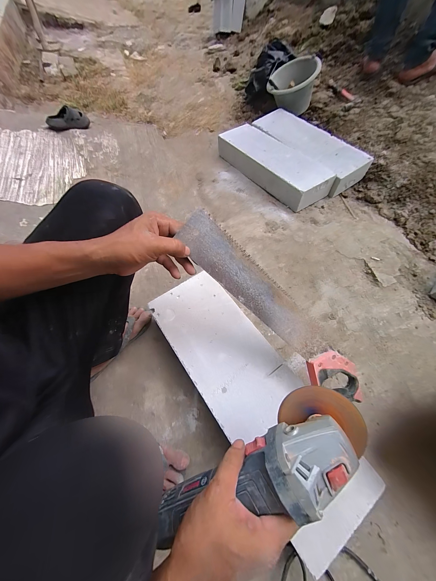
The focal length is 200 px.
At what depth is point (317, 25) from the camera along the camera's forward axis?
1.304m

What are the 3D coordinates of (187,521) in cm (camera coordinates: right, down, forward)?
(-3.0, 22.6, 19.8)

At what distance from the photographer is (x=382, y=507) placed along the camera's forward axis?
43.8cm

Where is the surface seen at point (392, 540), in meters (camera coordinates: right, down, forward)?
(0.354, 0.507, 0.412)

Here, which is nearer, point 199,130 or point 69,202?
point 69,202

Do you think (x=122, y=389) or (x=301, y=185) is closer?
(x=122, y=389)

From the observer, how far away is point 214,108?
51.55 inches

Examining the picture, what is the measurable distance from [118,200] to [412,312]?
84.6 cm

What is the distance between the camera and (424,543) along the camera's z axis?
0.411 m

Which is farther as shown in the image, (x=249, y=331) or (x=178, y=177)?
(x=178, y=177)

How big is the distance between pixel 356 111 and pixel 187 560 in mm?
1527

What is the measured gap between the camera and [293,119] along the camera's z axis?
3.336 ft

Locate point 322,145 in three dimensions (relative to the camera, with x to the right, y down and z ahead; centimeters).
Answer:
(46.5, -64.3, 90.3)

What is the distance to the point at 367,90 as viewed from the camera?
1027mm

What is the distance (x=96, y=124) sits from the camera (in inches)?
42.98

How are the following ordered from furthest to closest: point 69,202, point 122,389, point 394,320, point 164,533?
point 394,320, point 122,389, point 69,202, point 164,533

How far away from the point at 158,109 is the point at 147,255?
1.497 m

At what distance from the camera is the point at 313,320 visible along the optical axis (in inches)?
16.06

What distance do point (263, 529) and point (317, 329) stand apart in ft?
1.000

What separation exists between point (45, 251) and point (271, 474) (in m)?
0.355

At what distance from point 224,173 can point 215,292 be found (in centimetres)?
74.9

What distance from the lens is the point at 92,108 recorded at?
4.084 ft

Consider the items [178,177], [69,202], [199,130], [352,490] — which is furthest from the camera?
[199,130]
